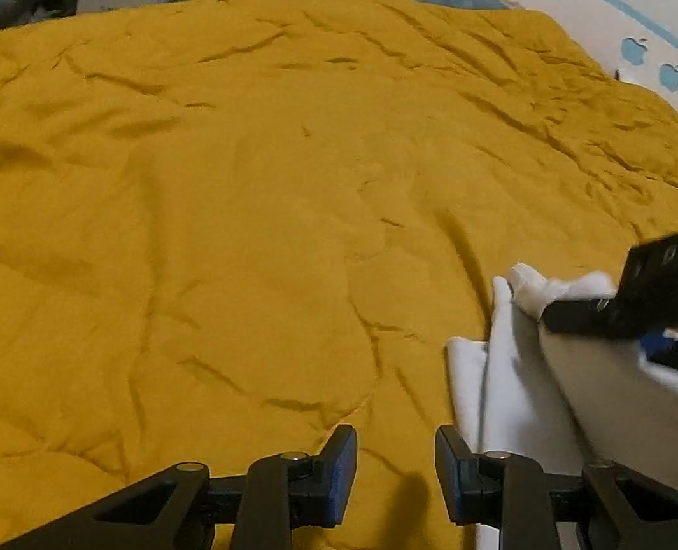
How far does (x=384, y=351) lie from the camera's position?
249mm

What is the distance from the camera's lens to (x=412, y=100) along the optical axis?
67.3cm

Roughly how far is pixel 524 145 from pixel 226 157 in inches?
21.49

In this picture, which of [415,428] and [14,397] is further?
[415,428]

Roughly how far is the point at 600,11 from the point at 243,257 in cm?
172.5

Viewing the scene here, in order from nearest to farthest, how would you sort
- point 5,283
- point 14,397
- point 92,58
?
point 14,397, point 5,283, point 92,58

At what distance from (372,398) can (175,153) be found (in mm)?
231

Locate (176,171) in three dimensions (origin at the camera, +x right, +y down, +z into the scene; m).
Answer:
(-0.115, -0.074, 0.314)

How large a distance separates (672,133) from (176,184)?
1361 millimetres

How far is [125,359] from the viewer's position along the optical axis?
19.2 centimetres

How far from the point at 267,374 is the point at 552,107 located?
111.2 cm

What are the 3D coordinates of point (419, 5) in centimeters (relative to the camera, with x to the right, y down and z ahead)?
(17.9, -68.1, 103.7)

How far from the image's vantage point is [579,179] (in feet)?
2.192

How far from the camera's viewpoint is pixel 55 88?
34.7 centimetres

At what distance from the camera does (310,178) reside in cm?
36.6

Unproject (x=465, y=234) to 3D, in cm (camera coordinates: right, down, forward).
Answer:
(10.0, -3.4, 36.8)

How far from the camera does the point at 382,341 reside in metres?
0.254

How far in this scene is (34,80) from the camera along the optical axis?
13.67 inches

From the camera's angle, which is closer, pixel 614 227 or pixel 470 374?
pixel 470 374

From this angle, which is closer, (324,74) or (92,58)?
(92,58)

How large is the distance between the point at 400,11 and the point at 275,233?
0.918 metres

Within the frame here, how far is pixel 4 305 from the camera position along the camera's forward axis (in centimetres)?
18.5

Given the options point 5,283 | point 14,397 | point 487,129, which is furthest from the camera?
point 487,129
